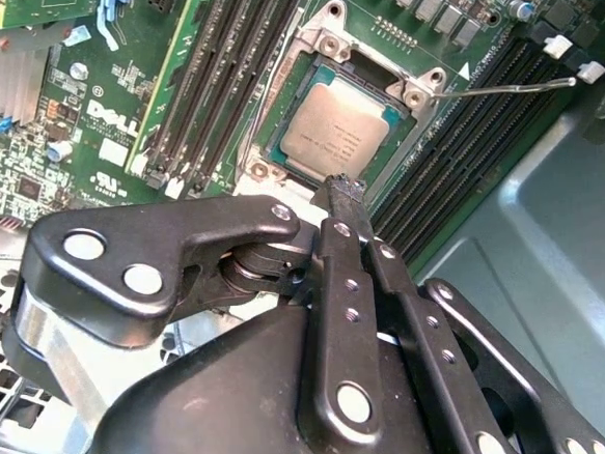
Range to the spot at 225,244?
Seen from the camera, the spot at 225,244 lies at a depth of 95 mm.

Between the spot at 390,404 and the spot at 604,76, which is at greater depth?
Of the spot at 390,404 and the spot at 604,76, the one sitting further away is the spot at 604,76.

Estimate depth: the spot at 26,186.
Seen from the camera, the spot at 26,186 lies at a depth of 230 mm.

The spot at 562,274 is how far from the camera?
The camera is separated from the spot at 562,274 by 162 mm.

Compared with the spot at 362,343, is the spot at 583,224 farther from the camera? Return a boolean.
true

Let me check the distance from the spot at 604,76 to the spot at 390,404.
The actual distance between the spot at 604,76 and the spot at 390,404 is close to 191 mm.

